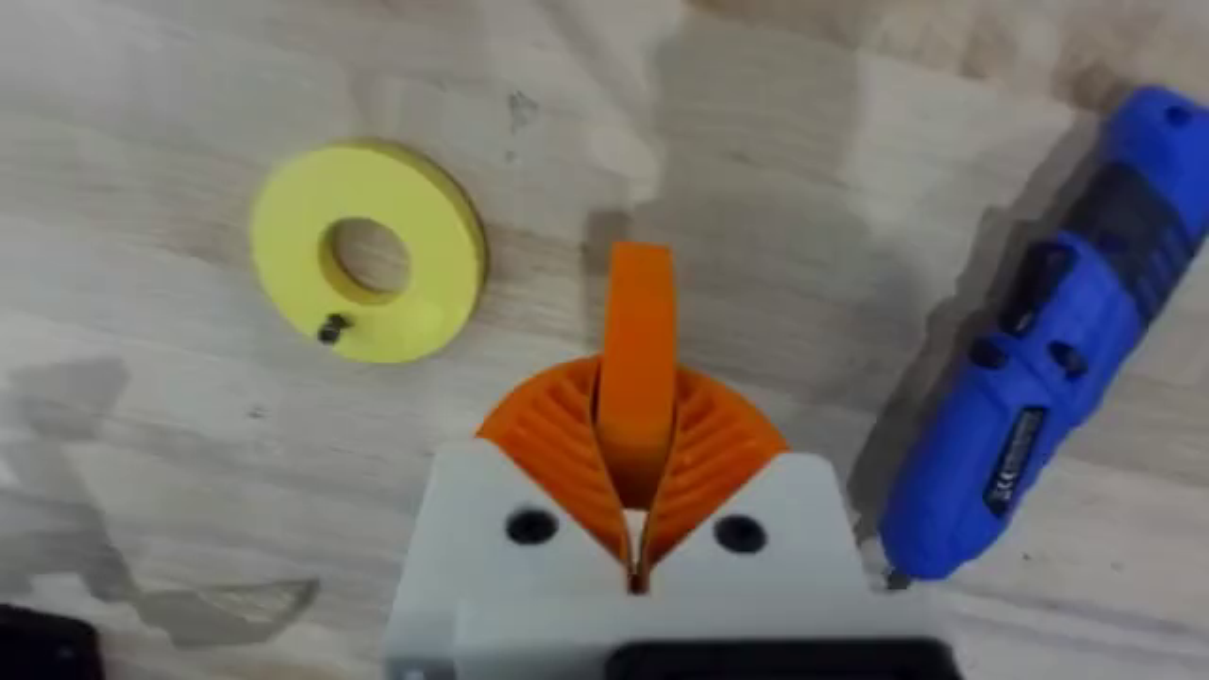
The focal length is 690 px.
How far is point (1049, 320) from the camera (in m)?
0.25
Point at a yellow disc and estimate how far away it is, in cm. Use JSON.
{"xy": [367, 180], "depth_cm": 25.5}
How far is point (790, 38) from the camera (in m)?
0.24
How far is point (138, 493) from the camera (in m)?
0.35
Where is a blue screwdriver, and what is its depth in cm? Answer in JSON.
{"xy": [1098, 274], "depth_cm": 24.2}
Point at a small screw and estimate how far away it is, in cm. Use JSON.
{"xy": [337, 322], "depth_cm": 27.8}
